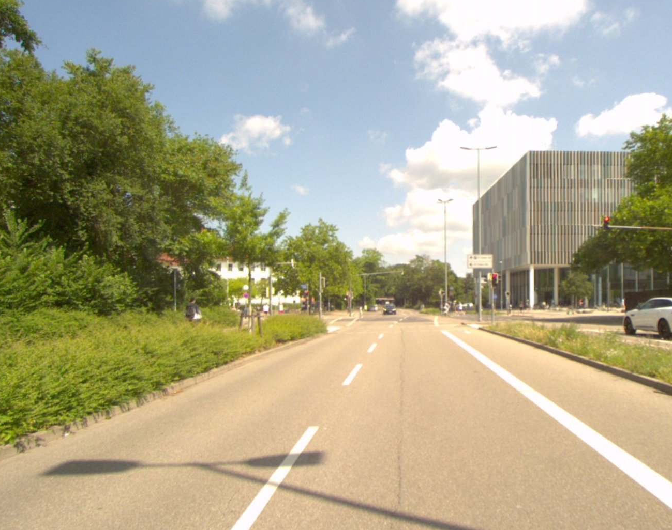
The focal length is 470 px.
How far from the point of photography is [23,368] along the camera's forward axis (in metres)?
6.74

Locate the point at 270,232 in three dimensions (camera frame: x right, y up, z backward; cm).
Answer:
(-207, 104, -1650)

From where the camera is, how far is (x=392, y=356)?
14.1 m

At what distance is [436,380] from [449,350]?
5764 mm

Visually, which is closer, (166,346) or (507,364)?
(166,346)

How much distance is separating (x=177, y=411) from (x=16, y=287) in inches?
386

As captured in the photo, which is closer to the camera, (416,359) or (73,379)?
(73,379)

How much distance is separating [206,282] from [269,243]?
15.6 meters

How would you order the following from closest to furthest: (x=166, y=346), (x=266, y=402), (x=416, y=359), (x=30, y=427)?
(x=30, y=427) < (x=266, y=402) < (x=166, y=346) < (x=416, y=359)

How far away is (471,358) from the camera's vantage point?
491 inches

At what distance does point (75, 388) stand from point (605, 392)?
7960mm

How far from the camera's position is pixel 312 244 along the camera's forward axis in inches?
2422

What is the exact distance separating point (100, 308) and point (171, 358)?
11.9m

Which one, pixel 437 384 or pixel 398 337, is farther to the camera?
pixel 398 337

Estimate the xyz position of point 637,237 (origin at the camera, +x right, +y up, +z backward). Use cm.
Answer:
(2074, 195, -3020)

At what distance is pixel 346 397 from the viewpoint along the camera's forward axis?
26.9 feet

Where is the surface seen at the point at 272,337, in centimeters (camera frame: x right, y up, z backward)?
(-209, -254, -1663)

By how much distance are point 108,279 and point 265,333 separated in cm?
786

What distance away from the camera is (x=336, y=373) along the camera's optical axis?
11119 millimetres

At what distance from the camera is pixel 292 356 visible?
15.0 meters

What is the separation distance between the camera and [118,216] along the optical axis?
852 inches

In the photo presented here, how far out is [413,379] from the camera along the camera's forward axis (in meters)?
9.79

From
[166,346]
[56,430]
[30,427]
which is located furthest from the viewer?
[166,346]
